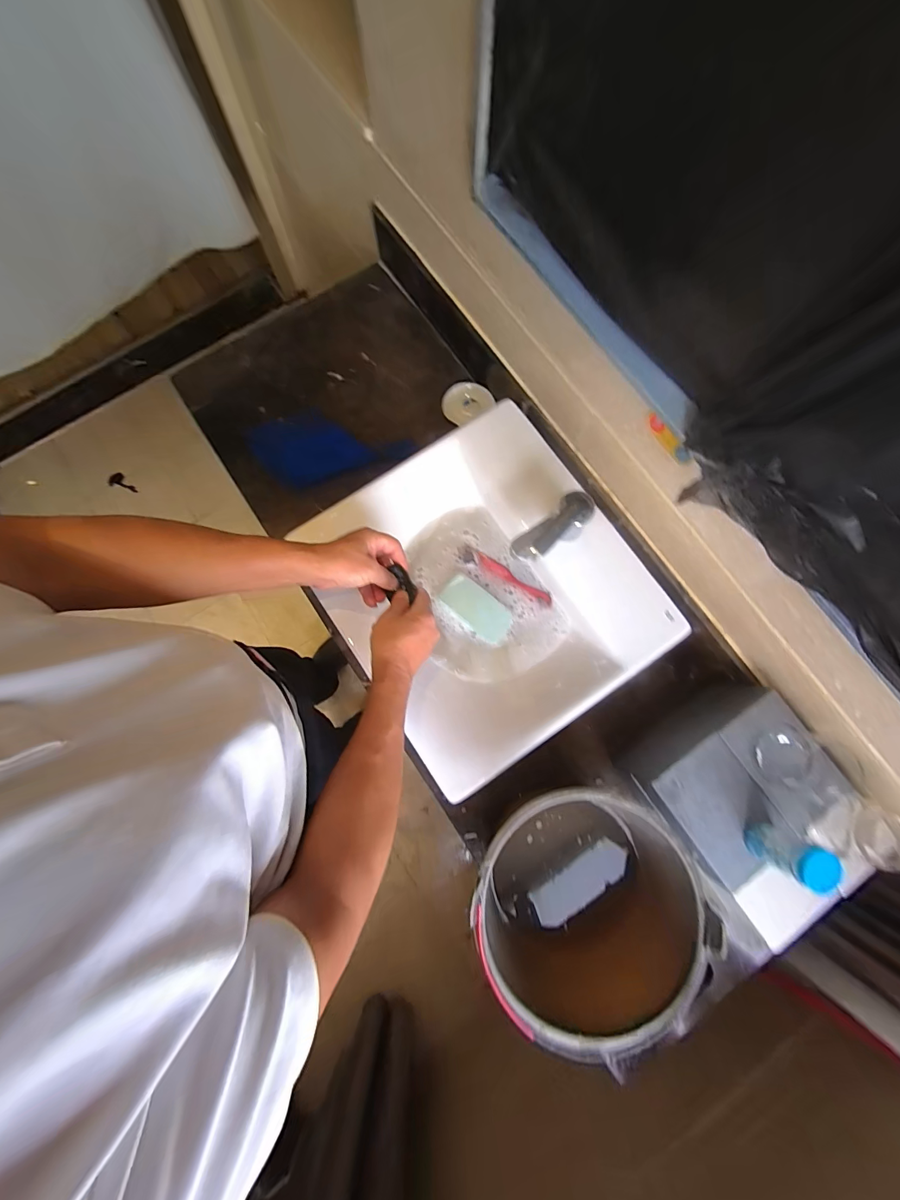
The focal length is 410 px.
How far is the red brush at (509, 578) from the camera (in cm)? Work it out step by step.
Edges: (462, 551), (551, 604)
Physical span across the line of sight ≈ 16.6 cm
Span in the image = sqrt((551 - 462)^2 + (604 - 551)^2) = 104 px
Distance = focal length * physical span / span in the image = 410 * 16.6 / 104 = 65.4 cm
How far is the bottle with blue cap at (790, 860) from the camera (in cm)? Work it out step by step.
Edges: (749, 828), (840, 886)
Physical span across the line of sight ≈ 13.1 cm
Span in the image = sqrt((840 - 749)^2 + (886 - 828)^2) = 108 px
Distance = focal length * physical span / span in the image = 410 * 13.1 / 108 = 49.7 cm
